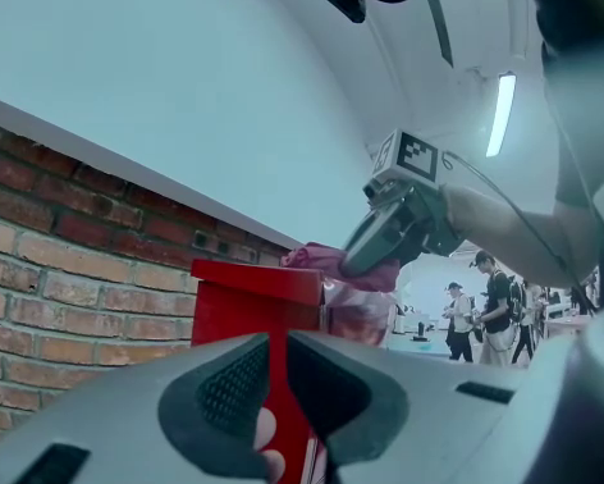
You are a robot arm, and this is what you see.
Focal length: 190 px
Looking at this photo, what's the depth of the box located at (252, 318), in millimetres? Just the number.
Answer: 162
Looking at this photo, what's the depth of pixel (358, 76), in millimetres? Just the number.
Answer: 1504
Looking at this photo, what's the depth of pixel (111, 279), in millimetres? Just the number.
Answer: 272
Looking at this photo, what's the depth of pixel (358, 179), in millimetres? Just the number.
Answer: 1447
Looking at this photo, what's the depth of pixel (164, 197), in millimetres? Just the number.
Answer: 383
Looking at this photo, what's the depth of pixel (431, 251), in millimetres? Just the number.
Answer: 228
